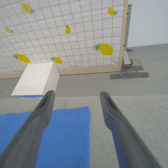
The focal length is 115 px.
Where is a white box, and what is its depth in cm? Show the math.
Pixel: (36, 79)
Edge pixels: (19, 79), (58, 78)
Size in the image = √((58 − 19)² + (79 − 78)²) = 39 px
True size ≈ 27.8 cm
Depth = focal length × true size / size in the image = 115 × 27.8 / 39 = 82.0 cm
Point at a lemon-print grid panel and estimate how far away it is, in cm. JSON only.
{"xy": [40, 34], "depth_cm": 67.2}
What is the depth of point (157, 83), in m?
0.66
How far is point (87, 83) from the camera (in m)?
0.80
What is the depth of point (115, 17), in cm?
55.0
